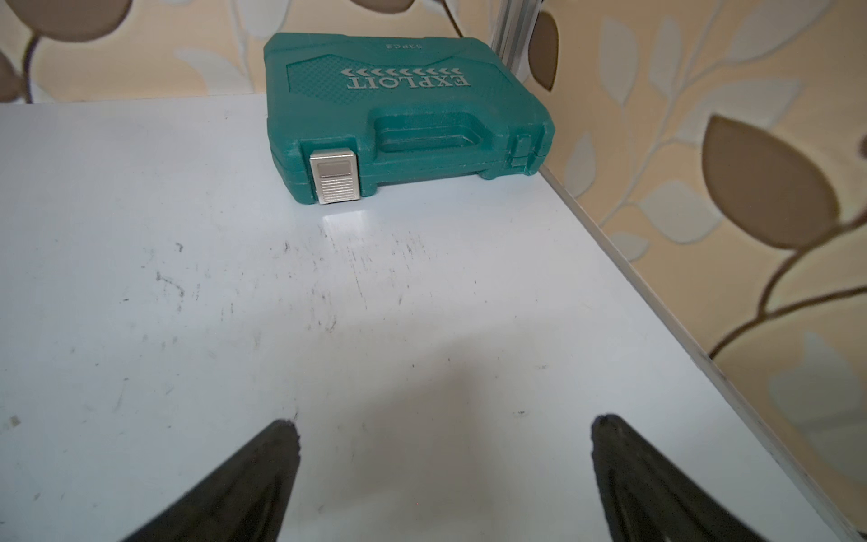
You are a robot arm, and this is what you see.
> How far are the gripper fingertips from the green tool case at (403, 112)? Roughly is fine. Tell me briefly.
From the fingertips, the distance to the green tool case at (403, 112) comes to 25 cm.
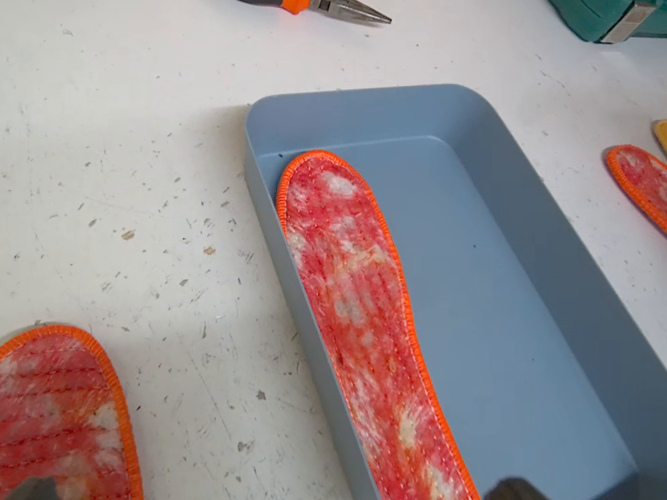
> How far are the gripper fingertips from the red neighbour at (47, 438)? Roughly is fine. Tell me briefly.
From the fingertips, the distance to the red neighbour at (47, 438) comes to 14 cm.
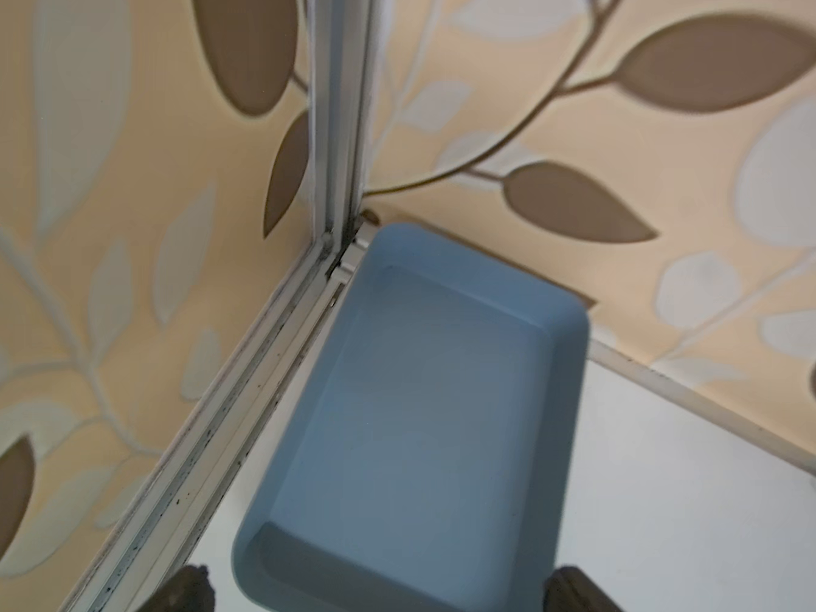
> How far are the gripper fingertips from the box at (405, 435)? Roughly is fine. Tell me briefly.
From the fingertips, the distance to the box at (405, 435) comes to 22 cm.
